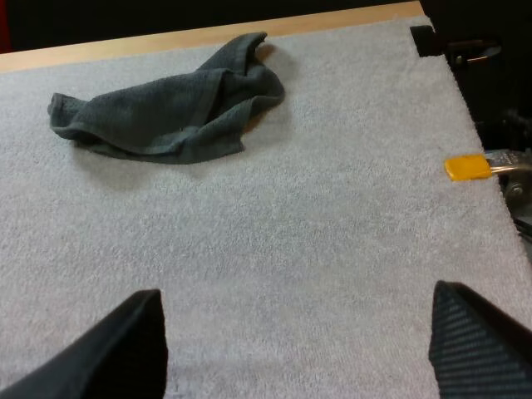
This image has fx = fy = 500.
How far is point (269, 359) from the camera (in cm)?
34.0
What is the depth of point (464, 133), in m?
0.470
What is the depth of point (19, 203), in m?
0.494
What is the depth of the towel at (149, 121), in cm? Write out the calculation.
Physical size: about 22.0 cm
Endpoints: (79, 143), (279, 81)
Apparent size = sqrt((279 - 79)^2 + (143 - 81)^2) = 209 px
Distance = focal length * physical size / apparent size = 500 * 22.0 / 209 = 52.6 cm
